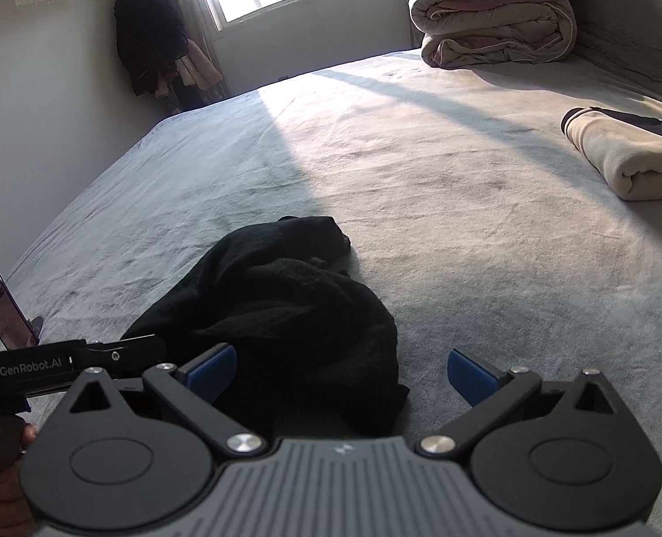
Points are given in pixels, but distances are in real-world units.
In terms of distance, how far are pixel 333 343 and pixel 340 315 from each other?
0.016 meters

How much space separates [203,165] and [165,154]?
0.392 m

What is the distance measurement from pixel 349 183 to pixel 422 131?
0.165m

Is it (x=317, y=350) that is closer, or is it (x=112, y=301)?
(x=317, y=350)

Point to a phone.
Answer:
[6,307]

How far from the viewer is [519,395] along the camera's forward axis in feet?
0.234

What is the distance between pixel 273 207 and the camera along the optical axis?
41.1 cm

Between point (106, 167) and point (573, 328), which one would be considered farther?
point (106, 167)

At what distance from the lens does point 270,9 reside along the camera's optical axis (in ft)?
6.284

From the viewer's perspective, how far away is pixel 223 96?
91.31 inches

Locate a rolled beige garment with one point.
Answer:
[628,161]

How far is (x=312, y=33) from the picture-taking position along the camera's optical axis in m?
2.000

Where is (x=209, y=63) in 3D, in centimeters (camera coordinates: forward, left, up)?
(206.6, 94.6, 157.9)

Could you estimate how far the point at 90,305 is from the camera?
1.260 feet

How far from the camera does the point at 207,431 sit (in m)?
0.062

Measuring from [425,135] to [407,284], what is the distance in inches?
11.74

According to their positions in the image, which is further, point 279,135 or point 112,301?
point 279,135

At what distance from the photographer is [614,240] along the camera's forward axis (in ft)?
0.684

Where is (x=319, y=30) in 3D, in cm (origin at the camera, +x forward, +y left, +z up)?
(198.2, 10.0, 175.7)
